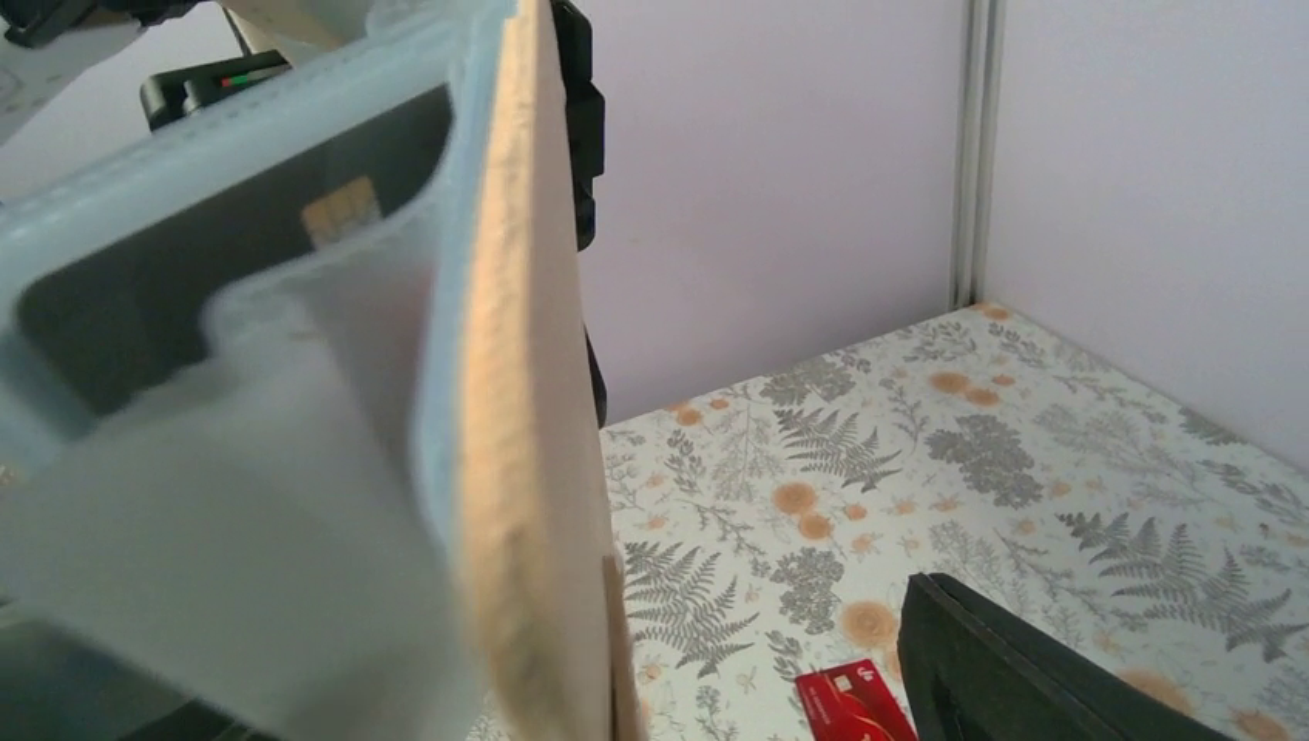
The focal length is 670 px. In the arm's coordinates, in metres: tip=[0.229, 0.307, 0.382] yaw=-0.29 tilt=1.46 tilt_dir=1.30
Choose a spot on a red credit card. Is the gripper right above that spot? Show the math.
Red credit card: pixel (852, 709)
Where the gripper would land: below the image
Gap right in the image ≈ 0.063 m
Gap up in the image ≈ 0.201 m
Image right, in the arm's axes = (cos(yaw), sin(yaw)) = (cos(-0.29), sin(-0.29)) = (0.958, -0.286)
Image up, in the arm's axes = (-sin(yaw), cos(yaw)) = (0.286, 0.958)
Move = gap right × image right + gap up × image up = 0.063 × (0.958, -0.286) + 0.201 × (0.286, 0.958) = (0.118, 0.175) m
Goal = tip + move = (0.229, 0.307) + (0.118, 0.175) = (0.347, 0.482) m
Length of the move = √(0.118² + 0.175²) = 0.211 m
Lined up (within 0.02 m)? 0.211 ≥ 0.02, so no
